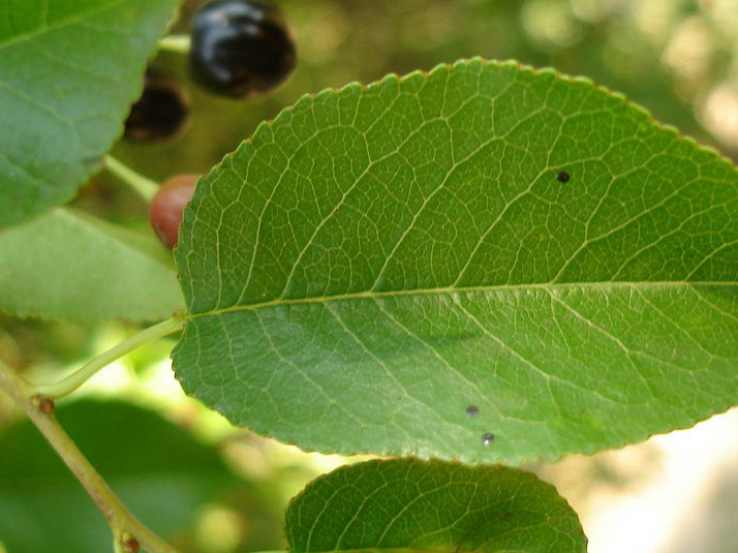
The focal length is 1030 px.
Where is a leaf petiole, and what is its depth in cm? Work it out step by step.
Position in the image: (109, 358)
Endpoints: (34, 394), (182, 316)
Size in the image = √((182 − 34)² + (394 − 316)²) = 167 px
True size ≈ 1.1 cm
Distance from the camera = focal length × true size ÷ size in the image = 1030 × 1.1 ÷ 167 = 6.8 cm
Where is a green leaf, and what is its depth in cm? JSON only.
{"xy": [494, 273], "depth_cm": 6.5}
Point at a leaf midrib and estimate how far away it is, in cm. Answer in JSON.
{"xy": [532, 285], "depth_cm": 6.5}
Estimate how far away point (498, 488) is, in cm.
6.9
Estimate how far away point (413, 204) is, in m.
0.06
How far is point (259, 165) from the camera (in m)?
0.06
